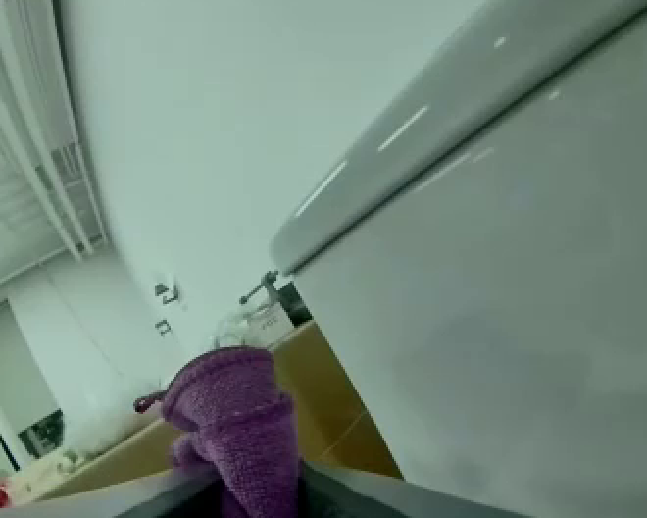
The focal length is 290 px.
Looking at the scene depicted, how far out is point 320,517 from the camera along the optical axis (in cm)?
6.4

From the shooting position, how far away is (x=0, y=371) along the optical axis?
80.13 inches

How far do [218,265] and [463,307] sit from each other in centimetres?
85.9

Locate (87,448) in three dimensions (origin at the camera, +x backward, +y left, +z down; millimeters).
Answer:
(-197, 233, 186)

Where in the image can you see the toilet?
[602,269]

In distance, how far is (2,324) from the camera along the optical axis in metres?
2.243

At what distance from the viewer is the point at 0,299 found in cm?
230.3

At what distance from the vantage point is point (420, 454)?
0.157 m

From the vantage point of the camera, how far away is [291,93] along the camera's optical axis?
40.7 cm

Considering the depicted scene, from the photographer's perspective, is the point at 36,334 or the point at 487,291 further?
the point at 36,334

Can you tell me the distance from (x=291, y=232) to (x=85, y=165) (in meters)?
2.821

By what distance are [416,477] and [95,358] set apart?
3839 millimetres

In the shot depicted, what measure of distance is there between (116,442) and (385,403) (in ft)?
0.870

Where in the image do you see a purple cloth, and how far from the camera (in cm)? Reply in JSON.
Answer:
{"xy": [238, 428], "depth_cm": 8.0}

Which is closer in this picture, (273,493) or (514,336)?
(273,493)

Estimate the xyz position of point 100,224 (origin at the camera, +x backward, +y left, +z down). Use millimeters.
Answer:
(-2909, 2577, -502)

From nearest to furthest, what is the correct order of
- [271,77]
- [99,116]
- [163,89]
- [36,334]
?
[271,77]
[163,89]
[99,116]
[36,334]

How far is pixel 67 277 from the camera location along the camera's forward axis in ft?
9.360

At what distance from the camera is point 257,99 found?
1.495 ft
